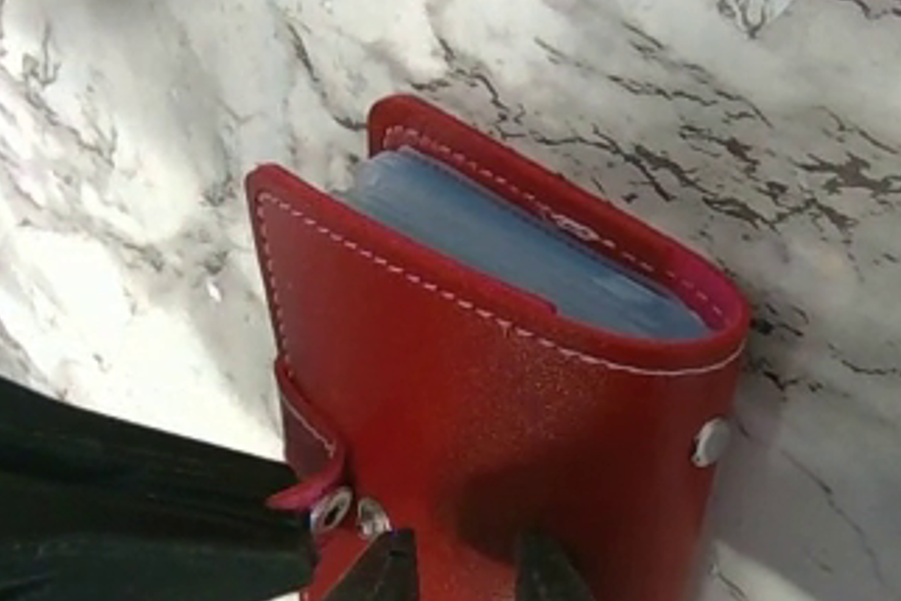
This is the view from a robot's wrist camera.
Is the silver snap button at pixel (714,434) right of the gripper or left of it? Right.
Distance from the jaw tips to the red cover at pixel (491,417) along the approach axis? 0.008 m.
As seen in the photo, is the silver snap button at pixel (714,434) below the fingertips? Nope.
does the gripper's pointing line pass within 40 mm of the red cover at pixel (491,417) Yep.
